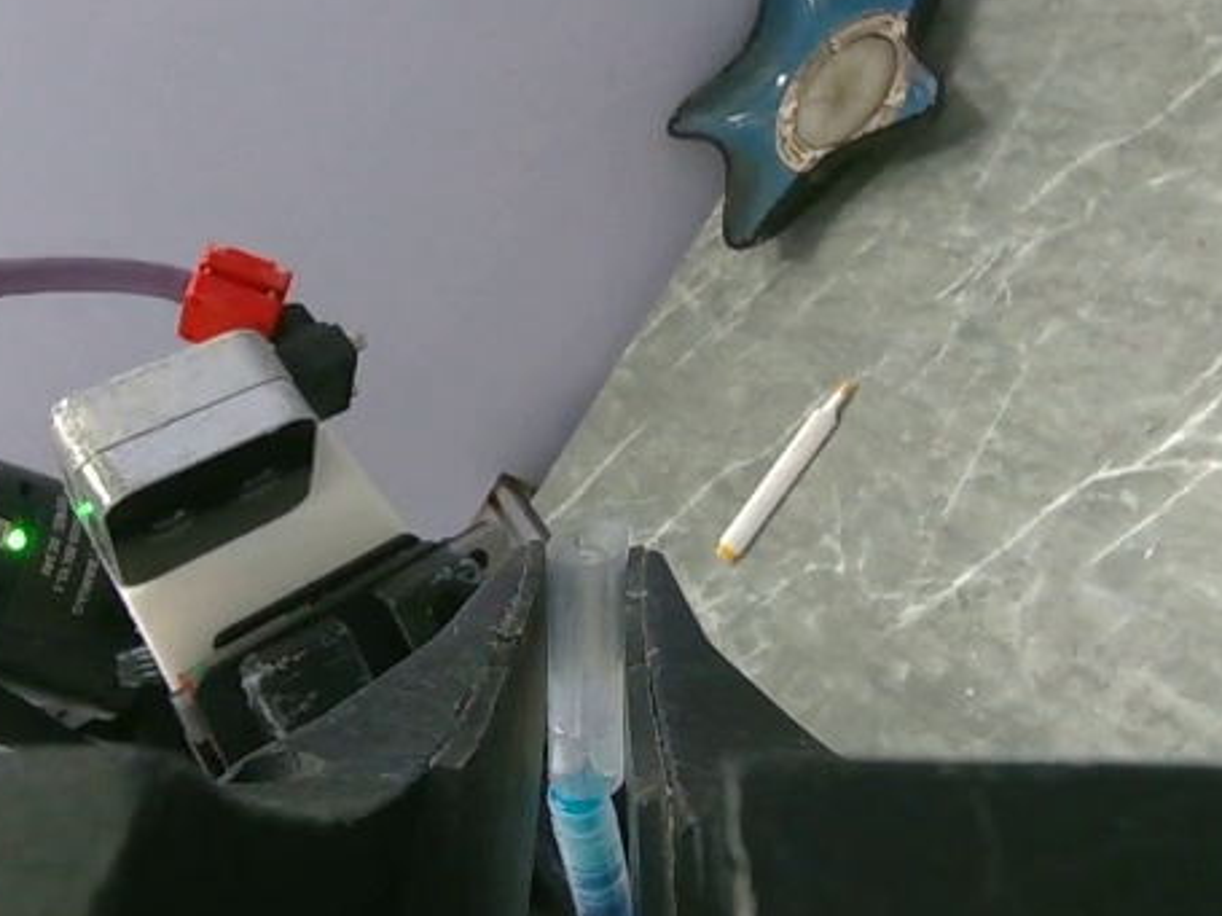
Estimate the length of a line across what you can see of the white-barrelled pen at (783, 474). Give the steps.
Actual size ≈ 11.4 cm
Opposite edges: (723, 559), (849, 382)
Apparent size = √((849 - 723)² + (559 - 382)²) = 217 px
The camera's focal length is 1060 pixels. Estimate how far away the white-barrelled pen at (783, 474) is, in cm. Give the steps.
Distance = focal length · actual size / apparent size = 1060 · 11.4 / 217 = 55.7 cm
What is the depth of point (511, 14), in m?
0.62
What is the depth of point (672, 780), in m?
0.07
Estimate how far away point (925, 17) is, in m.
0.57
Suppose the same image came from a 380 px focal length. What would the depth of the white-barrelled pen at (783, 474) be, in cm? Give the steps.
Distance = focal length · actual size / apparent size = 380 · 11.4 / 217 = 20.0 cm
